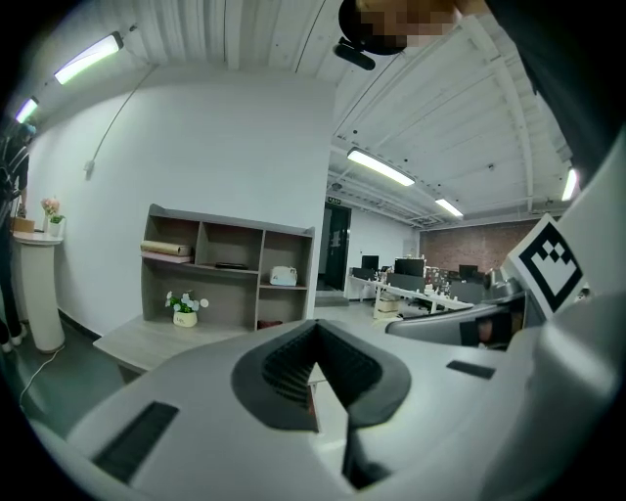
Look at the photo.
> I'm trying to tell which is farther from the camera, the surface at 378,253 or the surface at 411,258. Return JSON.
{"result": "surface at 378,253"}
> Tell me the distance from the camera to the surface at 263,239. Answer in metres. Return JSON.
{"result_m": 0.67}
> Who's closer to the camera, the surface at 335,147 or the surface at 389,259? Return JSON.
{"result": "surface at 335,147"}
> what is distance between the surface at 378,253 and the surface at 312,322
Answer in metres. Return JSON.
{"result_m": 4.54}
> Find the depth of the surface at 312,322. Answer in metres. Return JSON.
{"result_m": 0.11}
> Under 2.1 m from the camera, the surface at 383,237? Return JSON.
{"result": false}
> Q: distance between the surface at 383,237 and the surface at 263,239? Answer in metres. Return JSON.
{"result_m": 4.38}
